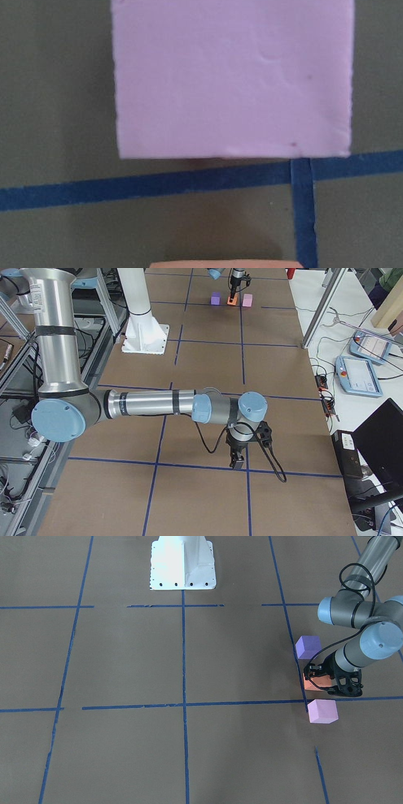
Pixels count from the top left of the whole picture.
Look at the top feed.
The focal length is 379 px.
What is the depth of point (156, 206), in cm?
16.3
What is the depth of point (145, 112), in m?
0.099
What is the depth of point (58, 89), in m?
0.155
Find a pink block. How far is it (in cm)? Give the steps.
Position in the image: (232, 59)
Edges: (115, 60), (352, 60)
Size in pixels = 352 - 115 = 237 px
Actual size ~ 6.2 cm
Distance = focal length * actual size / size in pixels = 379 * 6.2 / 237 = 9.9 cm
